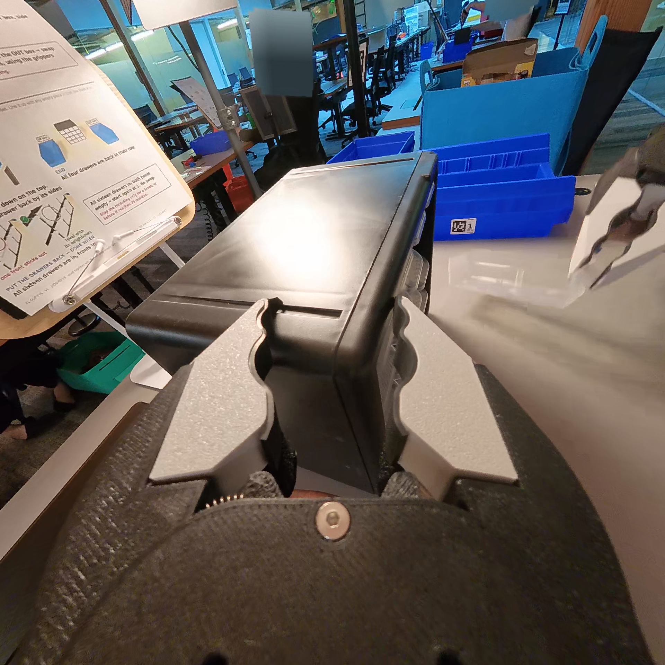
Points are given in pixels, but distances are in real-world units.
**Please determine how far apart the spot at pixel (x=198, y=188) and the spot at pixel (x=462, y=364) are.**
234.0 cm.

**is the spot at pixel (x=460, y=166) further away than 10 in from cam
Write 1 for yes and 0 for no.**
1

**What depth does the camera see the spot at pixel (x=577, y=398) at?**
29.2 cm.

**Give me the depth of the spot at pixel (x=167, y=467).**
6.3 cm.

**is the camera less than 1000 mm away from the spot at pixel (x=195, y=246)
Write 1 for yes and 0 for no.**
0

